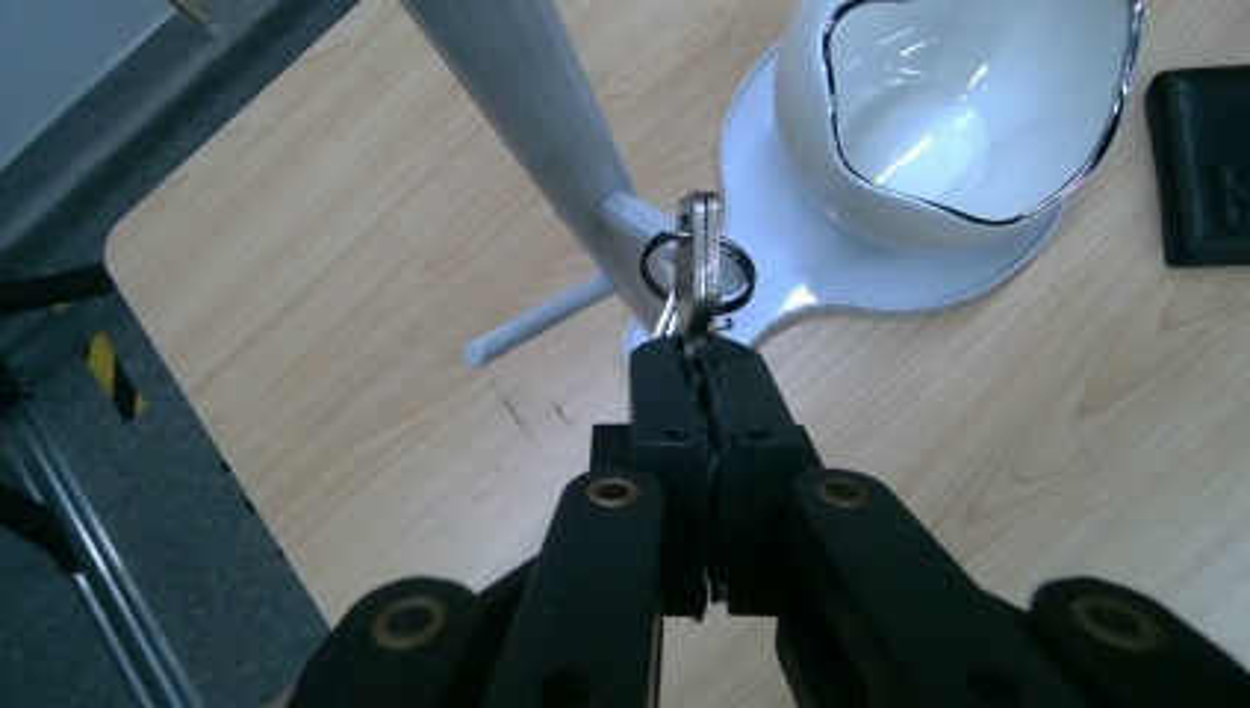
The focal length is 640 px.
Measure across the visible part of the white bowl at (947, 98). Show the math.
Real size ≈ 12.8 cm
Opposite edges: (779, 123), (1115, 123)
Size in the image = 1115 − 779 = 336 px
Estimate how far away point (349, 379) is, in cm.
35.7
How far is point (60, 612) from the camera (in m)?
1.065
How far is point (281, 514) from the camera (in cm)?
34.9
